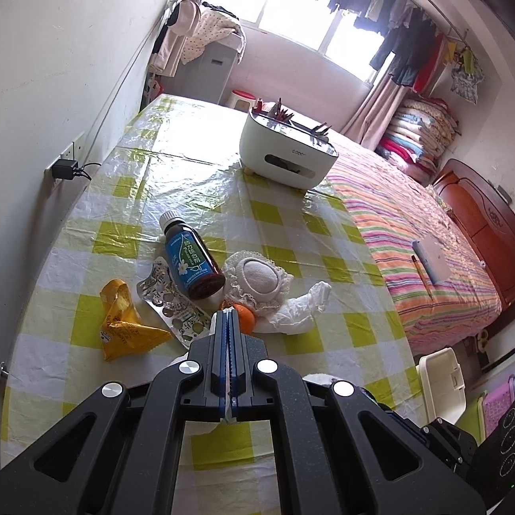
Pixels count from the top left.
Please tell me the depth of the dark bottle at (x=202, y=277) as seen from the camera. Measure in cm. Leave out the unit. 23.6
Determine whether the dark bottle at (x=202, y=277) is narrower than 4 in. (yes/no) yes
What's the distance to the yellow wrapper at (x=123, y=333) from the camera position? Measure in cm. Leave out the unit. 17.7
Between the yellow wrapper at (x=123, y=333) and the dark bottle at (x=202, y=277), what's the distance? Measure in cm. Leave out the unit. 9.3
